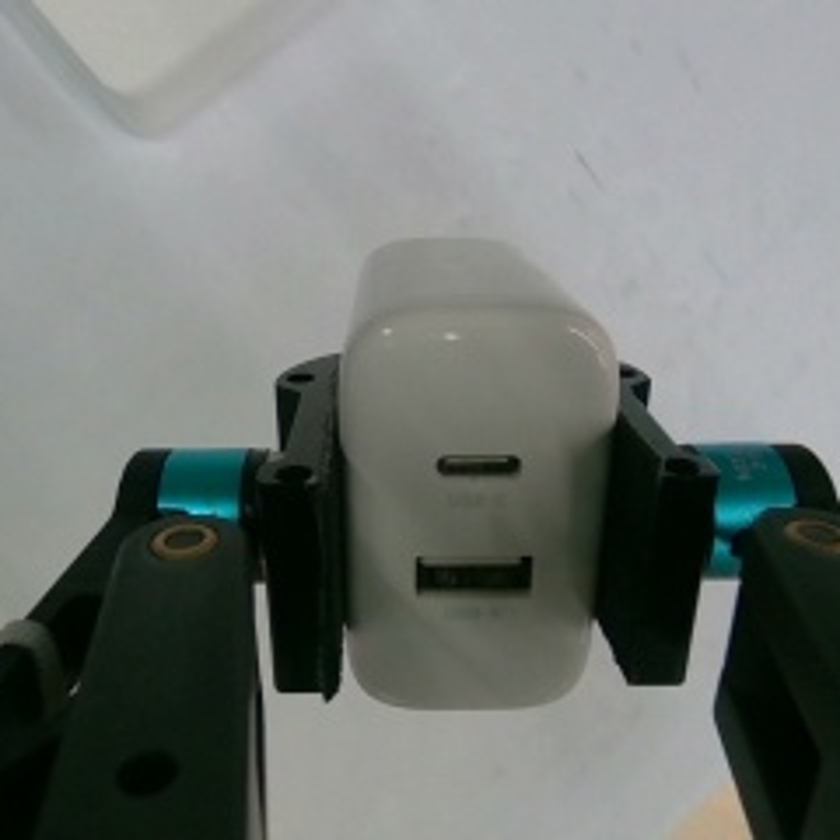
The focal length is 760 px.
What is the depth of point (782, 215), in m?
0.253
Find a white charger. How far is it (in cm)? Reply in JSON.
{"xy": [477, 362], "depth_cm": 8.7}
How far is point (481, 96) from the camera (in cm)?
24.2
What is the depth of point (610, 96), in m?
0.247
